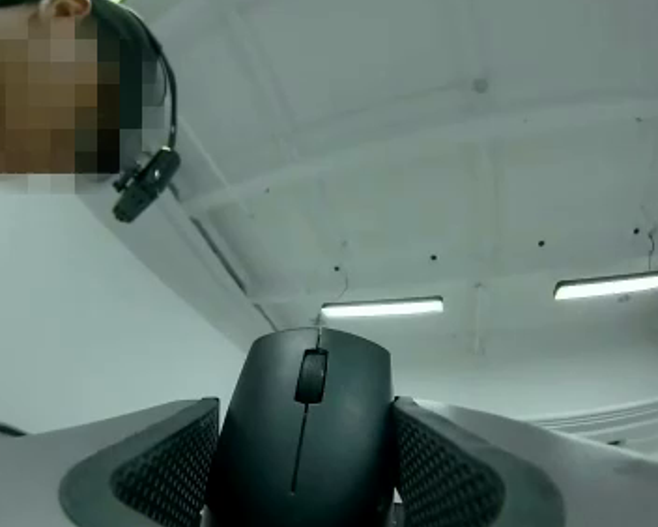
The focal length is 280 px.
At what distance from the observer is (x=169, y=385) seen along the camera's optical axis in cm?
224.8

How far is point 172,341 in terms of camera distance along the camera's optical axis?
2420 mm

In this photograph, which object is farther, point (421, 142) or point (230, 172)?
point (230, 172)

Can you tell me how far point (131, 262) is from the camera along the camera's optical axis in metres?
2.146

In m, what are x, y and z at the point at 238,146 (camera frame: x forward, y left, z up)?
(2.407, 0.825, 1.084)

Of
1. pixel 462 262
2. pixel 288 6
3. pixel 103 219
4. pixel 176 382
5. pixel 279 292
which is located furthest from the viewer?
pixel 279 292

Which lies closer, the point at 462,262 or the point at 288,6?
the point at 288,6

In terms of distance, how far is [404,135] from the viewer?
196.4cm

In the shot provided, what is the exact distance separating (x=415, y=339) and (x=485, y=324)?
0.945 m

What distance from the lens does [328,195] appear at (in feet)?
8.591

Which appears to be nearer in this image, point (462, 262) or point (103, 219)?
point (103, 219)

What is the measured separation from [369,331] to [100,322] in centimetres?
331.6

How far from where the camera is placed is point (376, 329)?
3.969 m

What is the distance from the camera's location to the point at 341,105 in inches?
79.14

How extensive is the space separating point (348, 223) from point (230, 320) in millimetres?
1886

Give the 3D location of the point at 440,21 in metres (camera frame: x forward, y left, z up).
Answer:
(1.461, -0.759, 1.573)

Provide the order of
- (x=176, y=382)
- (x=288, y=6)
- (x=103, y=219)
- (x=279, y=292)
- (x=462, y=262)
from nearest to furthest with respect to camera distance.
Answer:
1. (x=288, y=6)
2. (x=103, y=219)
3. (x=176, y=382)
4. (x=462, y=262)
5. (x=279, y=292)

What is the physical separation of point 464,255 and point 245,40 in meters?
2.752

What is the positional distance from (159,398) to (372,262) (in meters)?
2.535

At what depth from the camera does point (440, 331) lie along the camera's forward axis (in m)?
3.674

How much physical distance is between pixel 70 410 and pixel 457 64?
3.603 meters

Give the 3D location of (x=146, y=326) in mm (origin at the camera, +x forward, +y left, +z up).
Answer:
(2170, 1597, -562)

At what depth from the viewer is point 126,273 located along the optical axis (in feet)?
6.771
